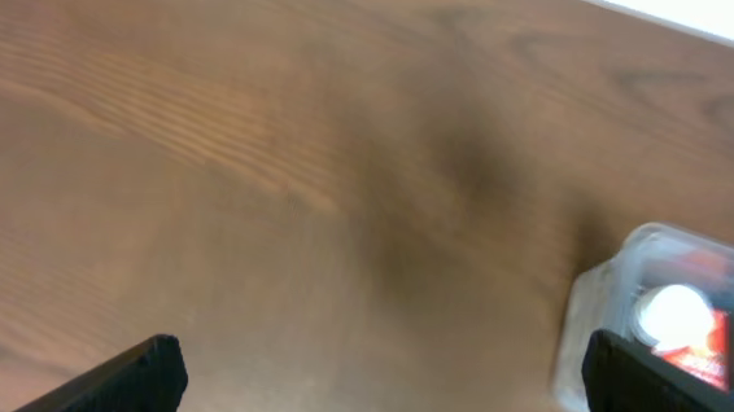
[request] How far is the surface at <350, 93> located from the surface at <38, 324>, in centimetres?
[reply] 32.6 cm
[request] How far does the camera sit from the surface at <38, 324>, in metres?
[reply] 0.330 m
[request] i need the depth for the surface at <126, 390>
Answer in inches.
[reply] 3.0 in
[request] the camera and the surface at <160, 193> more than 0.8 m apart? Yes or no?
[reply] no
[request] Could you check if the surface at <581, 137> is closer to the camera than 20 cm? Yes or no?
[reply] no
